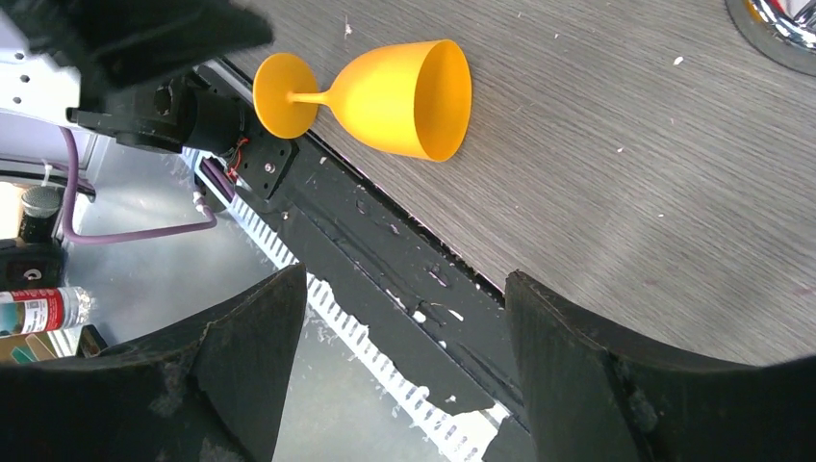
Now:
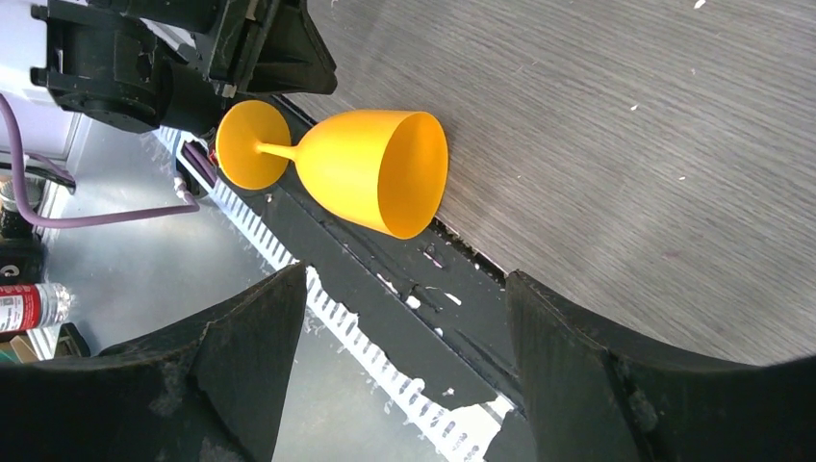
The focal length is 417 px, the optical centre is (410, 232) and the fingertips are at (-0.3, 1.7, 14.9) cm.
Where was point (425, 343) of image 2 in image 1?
[429, 354]
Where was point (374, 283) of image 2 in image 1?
[384, 298]
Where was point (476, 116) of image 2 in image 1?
[481, 149]
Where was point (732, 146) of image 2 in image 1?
[704, 189]
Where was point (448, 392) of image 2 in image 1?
[451, 399]
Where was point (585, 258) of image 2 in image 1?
[574, 282]
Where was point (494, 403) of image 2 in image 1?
[492, 410]
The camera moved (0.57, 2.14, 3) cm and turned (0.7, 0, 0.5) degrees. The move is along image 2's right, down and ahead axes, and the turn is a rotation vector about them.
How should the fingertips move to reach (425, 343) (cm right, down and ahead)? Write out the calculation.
Match in image 1: (429, 354)
Lens distortion: small
Corrected for the turn = (429, 354) rotated by (-0.7, 0, -0.5) degrees = (430, 359)
Disparity in y = 359 - 343 = 16 px
Pixels from centre = 359 - 232 = 127 px
Depth = (focal length * move down - pixels from centre * move ahead) / disparity = (417 * 2.14 - 127 * 3) / 16 = (892.38 - 381) / 16 = 511.38 / 16 = 32.0 cm
Right of the camera = (x - centre x) * depth / focal length = (425 - 410) * 32.0 / 417 = 1.2 cm
Down from the camera = (y - centre y) * depth / focal length = (343 - 232) * 32.0 / 417 = 8.5 cm
Offset = (right, down, depth) - fingertips = (1.2, 8.5, 32.0) - (-0.3, 1.7, 14.9) = (1.5, 6.8, 17.1) cm
Between the fingers? no
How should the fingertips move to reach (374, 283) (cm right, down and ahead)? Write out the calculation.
Match in image 1: (384, 298)
Lens distortion: small
Corrected for the turn = (384, 298) rotated by (-0.7, 0, -0.5) degrees = (385, 303)
Disparity in y = 303 - 283 = 20 px
Pixels from centre = 303 - 232 = 71 px
Depth = (focal length * move down - pixels from centre * move ahead) / disparity = (417 * 2.14 - 71 * 3) / 20 = (892.38 - 213) / 20 = 679.38 / 20 = 34.0 cm
Right of the camera = (x - centre x) * depth / focal length = (374 - 410) * 34.0 / 417 = -2.9 cm
Down from the camera = (y - centre y) * depth / focal length = (283 - 232) * 34.0 / 417 = 4.2 cm
Offset = (right, down, depth) - fingertips = (-2.9, 4.2, 34.0) - (-0.3, 1.7, 14.9) = (-2.6, 2.5, 19.1) cm
Between the fingers? no
